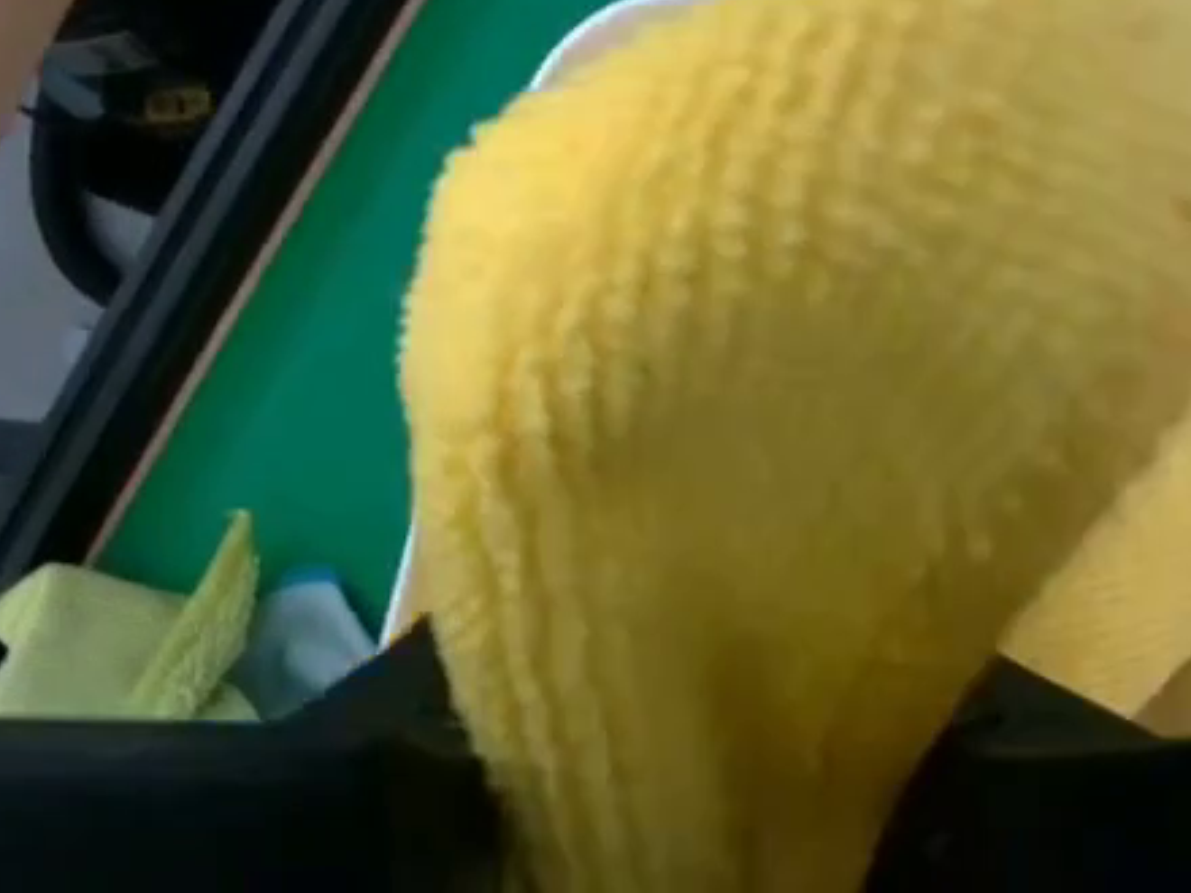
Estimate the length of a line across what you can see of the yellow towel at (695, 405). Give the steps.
Actual span ≈ 6.7 cm
Edge pixels: (407, 405), (1189, 405)
Span in the image = 1189 − 407 = 782 px
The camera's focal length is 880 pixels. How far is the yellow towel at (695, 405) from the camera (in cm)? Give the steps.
Depth = focal length × actual span ÷ span in the image = 880 × 6.7 ÷ 782 = 7.5 cm
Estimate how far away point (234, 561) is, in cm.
22.2
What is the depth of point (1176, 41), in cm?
7.1
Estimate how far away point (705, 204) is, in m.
0.064
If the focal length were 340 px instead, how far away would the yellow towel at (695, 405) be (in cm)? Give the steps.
Depth = focal length × actual span ÷ span in the image = 340 × 6.7 ÷ 782 = 2.9 cm
